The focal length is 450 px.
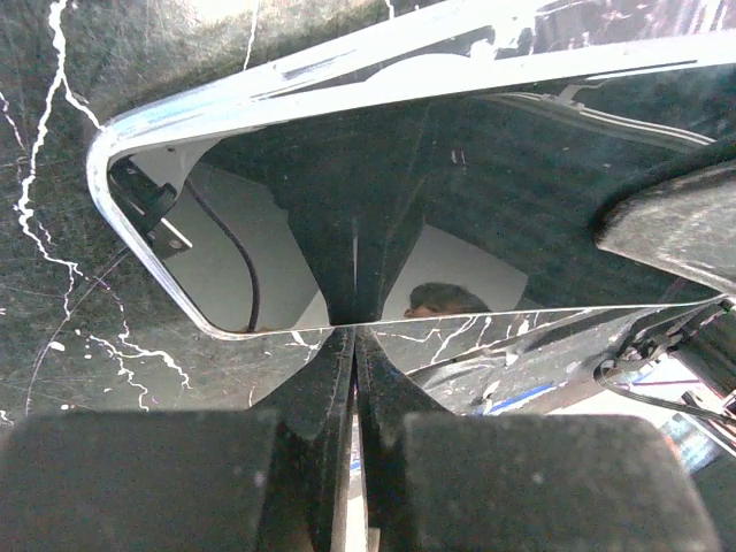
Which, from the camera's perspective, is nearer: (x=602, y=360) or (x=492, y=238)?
(x=492, y=238)

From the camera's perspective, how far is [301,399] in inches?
3.27

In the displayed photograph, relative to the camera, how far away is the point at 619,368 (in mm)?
391

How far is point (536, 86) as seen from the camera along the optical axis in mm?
81

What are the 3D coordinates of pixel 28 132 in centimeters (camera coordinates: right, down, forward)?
(-6.8, -3.0, 9.2)

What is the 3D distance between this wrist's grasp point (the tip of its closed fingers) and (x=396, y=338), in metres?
0.062

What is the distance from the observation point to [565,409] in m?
0.418

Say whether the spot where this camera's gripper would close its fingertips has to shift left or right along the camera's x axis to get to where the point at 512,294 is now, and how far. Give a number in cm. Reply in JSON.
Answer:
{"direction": "right", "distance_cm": 4.5}

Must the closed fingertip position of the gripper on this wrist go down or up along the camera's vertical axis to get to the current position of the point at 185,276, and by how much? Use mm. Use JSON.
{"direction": "up", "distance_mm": 19}

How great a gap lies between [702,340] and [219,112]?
428 mm

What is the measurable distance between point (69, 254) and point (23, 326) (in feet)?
0.089

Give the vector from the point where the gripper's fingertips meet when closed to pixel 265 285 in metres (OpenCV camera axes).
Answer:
(-0.025, -0.016, -0.023)

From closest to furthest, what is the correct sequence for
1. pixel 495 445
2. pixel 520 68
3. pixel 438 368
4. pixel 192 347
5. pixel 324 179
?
pixel 495 445 → pixel 520 68 → pixel 324 179 → pixel 192 347 → pixel 438 368

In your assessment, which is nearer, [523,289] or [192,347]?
[523,289]

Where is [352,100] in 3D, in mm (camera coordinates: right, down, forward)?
(-1, -35, 87)

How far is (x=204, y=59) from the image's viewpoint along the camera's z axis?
0.096m

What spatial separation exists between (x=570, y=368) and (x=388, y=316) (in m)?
0.273

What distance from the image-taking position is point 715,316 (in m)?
0.371

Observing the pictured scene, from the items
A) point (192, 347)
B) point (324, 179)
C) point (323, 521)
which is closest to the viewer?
point (323, 521)

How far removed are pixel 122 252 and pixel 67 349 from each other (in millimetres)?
39

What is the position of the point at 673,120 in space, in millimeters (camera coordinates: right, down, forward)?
(60, -30, 84)

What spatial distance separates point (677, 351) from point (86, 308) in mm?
446

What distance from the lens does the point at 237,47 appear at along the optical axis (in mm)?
98

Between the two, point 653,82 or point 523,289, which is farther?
point 523,289

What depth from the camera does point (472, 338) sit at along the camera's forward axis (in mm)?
241

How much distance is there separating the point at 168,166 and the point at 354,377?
6.2 cm

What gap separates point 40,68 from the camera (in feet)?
0.280
